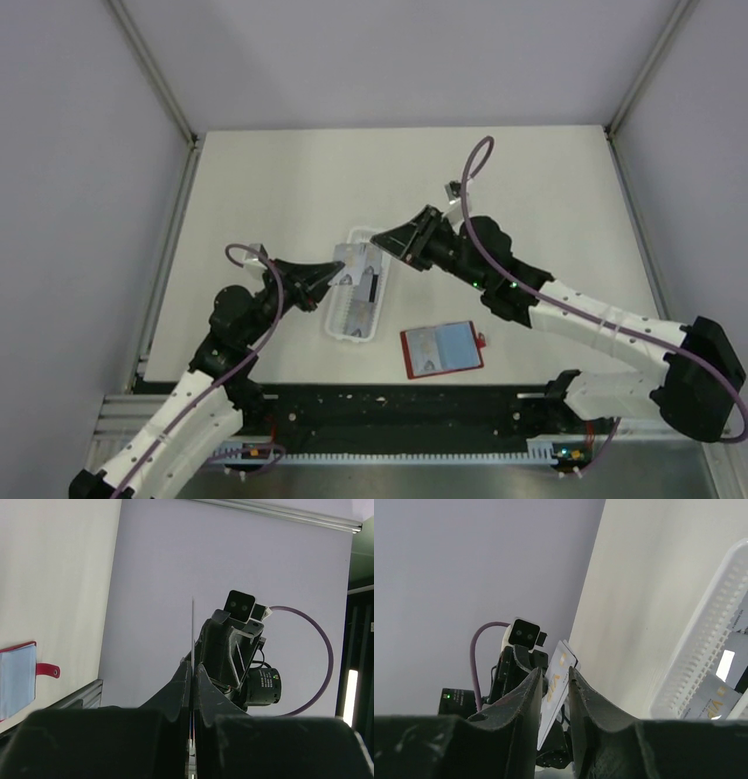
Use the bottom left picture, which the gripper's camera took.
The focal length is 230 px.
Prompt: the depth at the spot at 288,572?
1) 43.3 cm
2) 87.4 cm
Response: 2)

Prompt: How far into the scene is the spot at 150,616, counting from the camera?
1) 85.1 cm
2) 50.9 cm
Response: 1)

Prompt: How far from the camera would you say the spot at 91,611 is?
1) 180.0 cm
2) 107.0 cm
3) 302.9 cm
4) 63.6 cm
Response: 4)

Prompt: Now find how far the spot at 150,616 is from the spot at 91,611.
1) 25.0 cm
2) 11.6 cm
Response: 1)

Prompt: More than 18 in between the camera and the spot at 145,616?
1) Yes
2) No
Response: 1)

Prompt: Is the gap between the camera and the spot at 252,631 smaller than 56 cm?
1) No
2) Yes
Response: 2)

